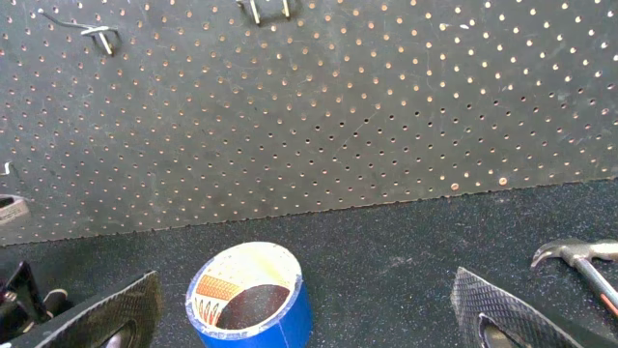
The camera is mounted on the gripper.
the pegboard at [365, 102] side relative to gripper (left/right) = Right
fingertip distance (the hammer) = 11 inches
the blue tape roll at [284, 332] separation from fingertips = 5 inches
